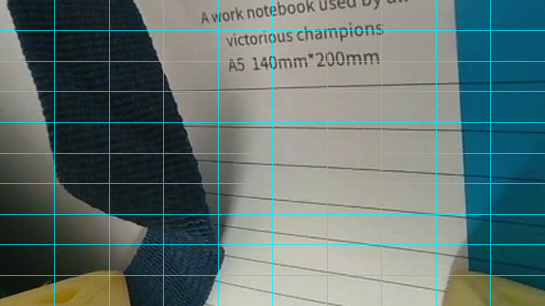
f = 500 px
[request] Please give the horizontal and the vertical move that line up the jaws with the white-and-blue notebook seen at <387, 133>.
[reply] 0.017 metres right / 0.031 metres up
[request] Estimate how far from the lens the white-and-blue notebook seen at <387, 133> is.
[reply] 0.088 metres
